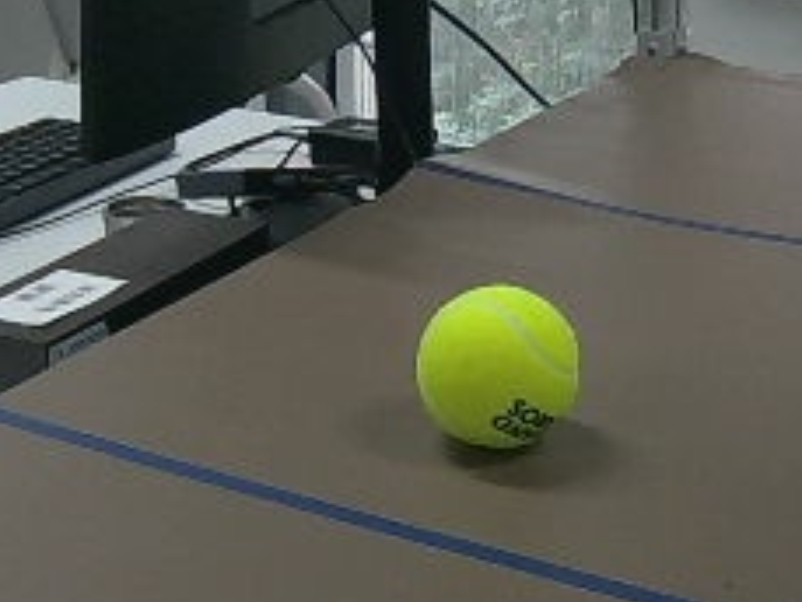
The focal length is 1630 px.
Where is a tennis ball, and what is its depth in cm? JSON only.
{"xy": [502, 355], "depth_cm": 66.0}
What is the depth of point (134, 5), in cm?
93.9
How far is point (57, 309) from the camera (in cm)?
91.4
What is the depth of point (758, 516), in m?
0.636
